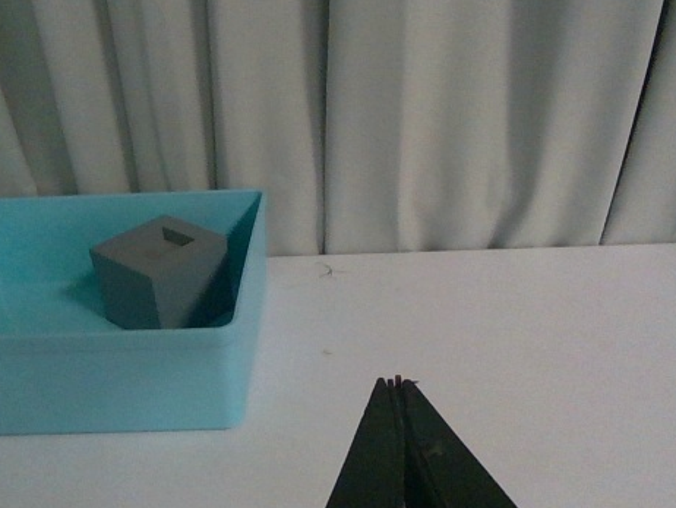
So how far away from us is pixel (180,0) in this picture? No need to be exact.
Relative to the camera, pixel (180,0) sits at a depth of 21 inches.
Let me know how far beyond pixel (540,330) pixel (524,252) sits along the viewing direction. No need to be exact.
Relative to the camera, pixel (524,252) is deeper than pixel (540,330) by 5 inches.
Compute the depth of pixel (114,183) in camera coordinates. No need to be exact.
Along the camera's viewing axis, pixel (114,183) is 25 inches out.
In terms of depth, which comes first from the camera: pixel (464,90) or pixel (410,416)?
Between pixel (464,90) and pixel (410,416), the one that comes first in depth is pixel (410,416).
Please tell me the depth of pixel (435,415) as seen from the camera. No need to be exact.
The distance from the camera to pixel (435,415) is 3 inches.
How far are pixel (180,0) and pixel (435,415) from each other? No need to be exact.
A straight line from pixel (180,0) to pixel (435,415) would be 21 inches long.
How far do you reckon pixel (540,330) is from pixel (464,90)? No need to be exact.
The real-world distance between pixel (540,330) and pixel (464,90) is approximately 10 inches.
